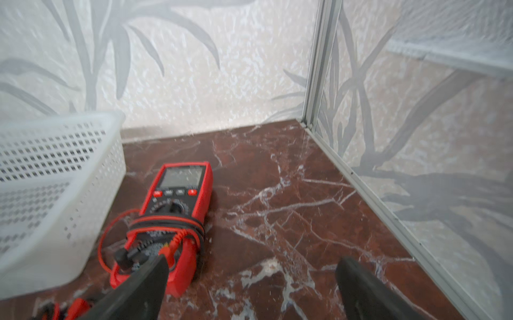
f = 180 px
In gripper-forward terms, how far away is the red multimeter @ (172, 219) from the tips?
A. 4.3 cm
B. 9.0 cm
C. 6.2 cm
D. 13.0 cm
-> B
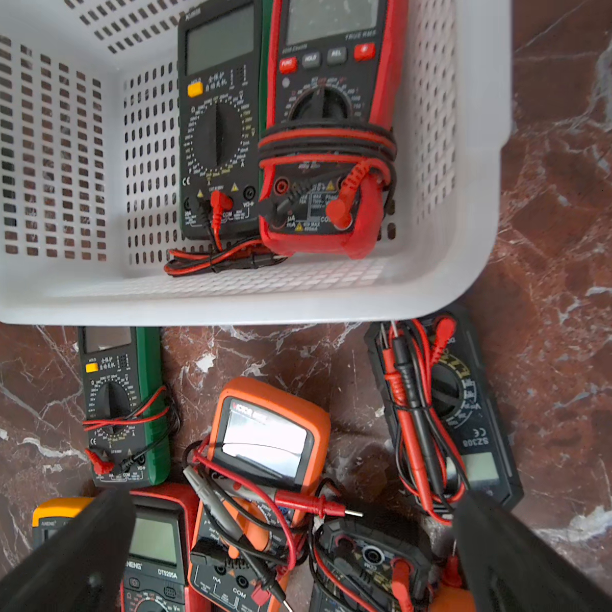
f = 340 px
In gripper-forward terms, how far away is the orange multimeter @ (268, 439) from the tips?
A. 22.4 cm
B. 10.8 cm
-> B
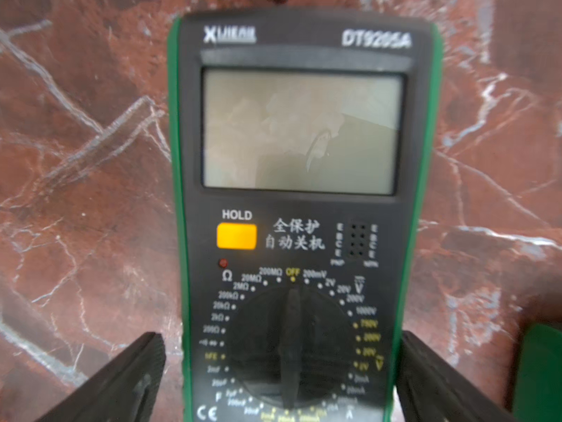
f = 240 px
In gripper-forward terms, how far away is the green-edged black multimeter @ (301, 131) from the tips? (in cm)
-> 1.5 cm
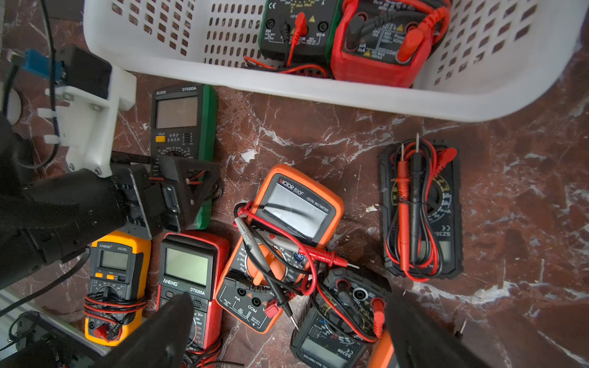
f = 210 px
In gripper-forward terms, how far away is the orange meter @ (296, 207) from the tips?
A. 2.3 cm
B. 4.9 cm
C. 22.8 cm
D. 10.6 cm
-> D
